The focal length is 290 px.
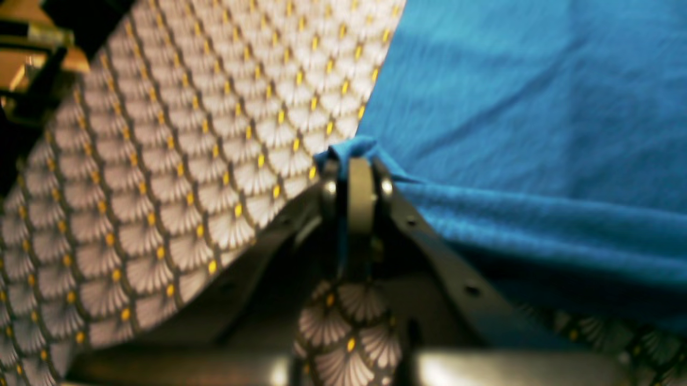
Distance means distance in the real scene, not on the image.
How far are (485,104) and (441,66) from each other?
5.0 centimetres

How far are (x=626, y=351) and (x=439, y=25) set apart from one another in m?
0.267

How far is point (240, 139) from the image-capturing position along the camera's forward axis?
223 mm

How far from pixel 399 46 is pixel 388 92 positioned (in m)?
0.050

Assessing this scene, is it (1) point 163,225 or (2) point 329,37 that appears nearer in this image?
(1) point 163,225

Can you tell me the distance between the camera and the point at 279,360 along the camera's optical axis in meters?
0.037

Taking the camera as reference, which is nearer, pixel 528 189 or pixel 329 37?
pixel 528 189

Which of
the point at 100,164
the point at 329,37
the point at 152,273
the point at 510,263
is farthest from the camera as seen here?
the point at 329,37

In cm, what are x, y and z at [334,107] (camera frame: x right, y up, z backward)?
(-1.2, 7.1, -23.2)

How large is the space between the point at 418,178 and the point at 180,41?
25.3cm

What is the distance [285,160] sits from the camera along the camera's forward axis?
0.709 ft

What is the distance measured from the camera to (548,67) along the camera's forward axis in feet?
0.759

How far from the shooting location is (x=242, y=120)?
0.756 feet

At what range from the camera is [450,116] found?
0.724ft

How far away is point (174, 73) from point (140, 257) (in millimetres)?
161

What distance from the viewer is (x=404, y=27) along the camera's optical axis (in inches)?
10.20

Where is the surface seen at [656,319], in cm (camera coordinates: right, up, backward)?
(16.5, -6.7, -15.3)

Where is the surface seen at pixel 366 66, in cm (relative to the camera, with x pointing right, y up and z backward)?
(1.4, 10.9, -24.5)

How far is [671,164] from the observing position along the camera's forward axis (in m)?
0.195

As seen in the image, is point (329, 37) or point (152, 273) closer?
point (152, 273)

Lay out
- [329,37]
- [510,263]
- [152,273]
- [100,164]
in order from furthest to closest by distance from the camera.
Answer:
[329,37]
[100,164]
[152,273]
[510,263]

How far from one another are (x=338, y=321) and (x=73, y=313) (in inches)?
6.65

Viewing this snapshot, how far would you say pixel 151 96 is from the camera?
245mm
